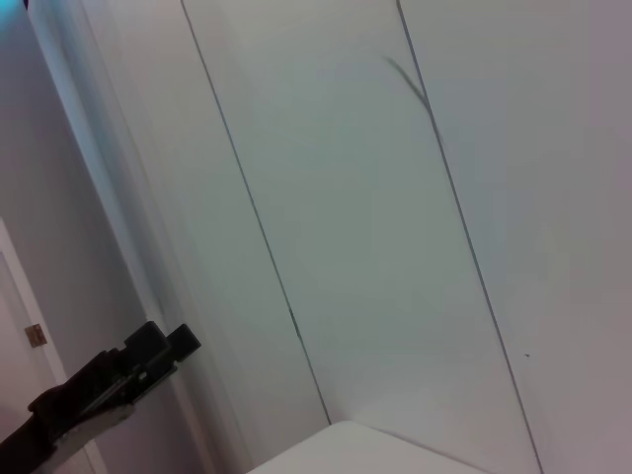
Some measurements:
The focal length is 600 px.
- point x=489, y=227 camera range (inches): 17.9
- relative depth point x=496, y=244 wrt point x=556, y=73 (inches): 3.1
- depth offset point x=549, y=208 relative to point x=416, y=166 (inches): -3.4
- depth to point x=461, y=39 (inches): 16.6
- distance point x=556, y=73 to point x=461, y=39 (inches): 3.0
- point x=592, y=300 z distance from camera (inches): 15.8
